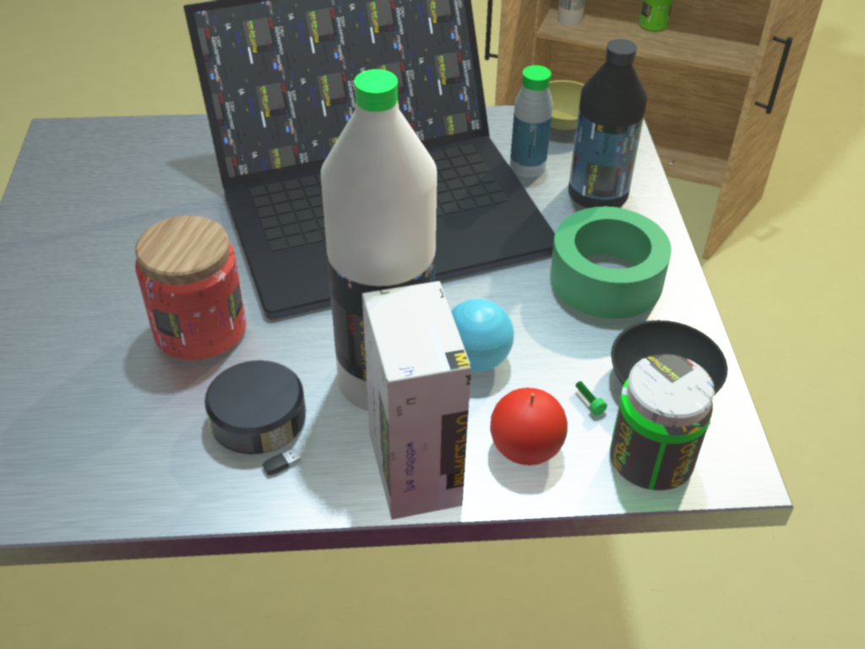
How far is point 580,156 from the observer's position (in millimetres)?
1070

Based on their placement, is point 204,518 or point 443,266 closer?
point 204,518

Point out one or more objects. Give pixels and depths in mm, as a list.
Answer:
- jar [190, 287]: 870 mm
- box [416, 398]: 714 mm

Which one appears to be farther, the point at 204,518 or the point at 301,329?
the point at 301,329

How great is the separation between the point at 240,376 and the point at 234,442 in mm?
62

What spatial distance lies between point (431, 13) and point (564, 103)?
0.701ft

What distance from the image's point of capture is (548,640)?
159.9 cm

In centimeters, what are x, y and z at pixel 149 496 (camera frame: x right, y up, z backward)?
(-23.4, -14.2, -82.8)

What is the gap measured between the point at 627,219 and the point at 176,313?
0.454 m

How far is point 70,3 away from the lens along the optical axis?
120.11 inches

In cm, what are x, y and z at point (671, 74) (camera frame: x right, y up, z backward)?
(59.7, 62.4, -250.3)

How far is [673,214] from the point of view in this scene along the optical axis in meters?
1.099

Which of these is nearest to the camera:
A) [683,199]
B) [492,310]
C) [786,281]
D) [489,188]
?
[492,310]

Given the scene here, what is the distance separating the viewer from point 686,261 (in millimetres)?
1044

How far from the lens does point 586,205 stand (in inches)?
43.43

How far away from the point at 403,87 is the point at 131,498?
55.9cm

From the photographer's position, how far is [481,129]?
1.176 metres

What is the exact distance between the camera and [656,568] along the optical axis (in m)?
1.693
